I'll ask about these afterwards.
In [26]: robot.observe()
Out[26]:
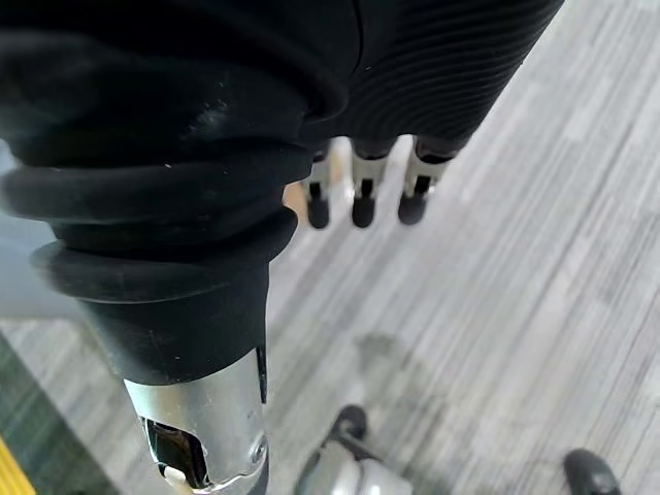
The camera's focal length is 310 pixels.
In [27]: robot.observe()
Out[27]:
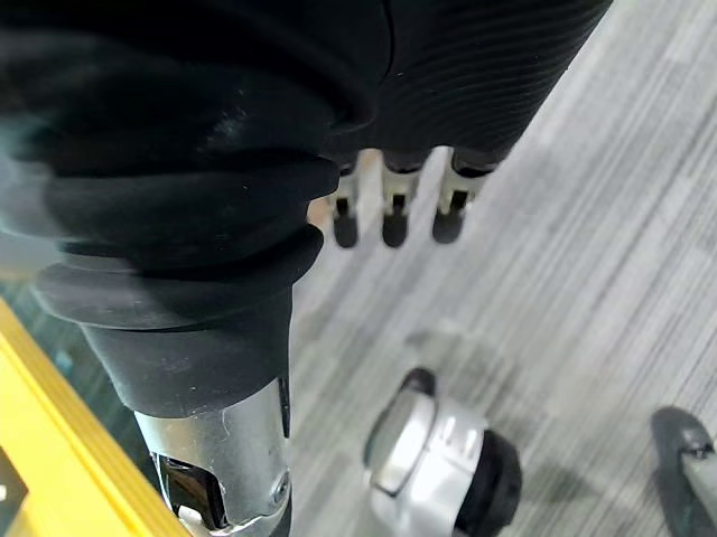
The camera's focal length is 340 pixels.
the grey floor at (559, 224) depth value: 55.1 cm.
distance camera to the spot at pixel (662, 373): 49.5 cm.
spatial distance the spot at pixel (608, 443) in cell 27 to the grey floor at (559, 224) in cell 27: 34.2 cm.
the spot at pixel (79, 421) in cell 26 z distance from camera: 63.7 cm.
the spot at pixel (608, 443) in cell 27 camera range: 50.2 cm.
